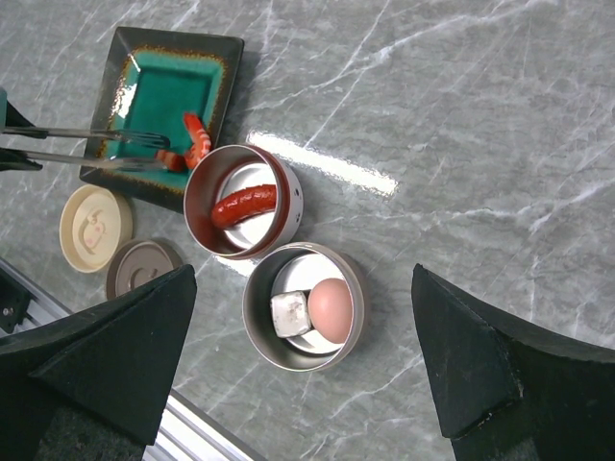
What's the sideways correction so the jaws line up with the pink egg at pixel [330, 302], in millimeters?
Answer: Best guess: 18 millimeters right.
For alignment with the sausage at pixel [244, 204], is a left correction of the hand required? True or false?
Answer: true
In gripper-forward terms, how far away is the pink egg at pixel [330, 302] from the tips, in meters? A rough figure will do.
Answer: The pink egg at pixel [330, 302] is 0.08 meters ahead.
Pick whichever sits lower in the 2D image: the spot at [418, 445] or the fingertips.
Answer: The spot at [418, 445] is lower in the 2D image.
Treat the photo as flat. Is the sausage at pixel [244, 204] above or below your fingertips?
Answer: The sausage at pixel [244, 204] appears above the fingertips in the photo.
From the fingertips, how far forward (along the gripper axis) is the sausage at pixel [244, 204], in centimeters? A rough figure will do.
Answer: 18 centimeters ahead.
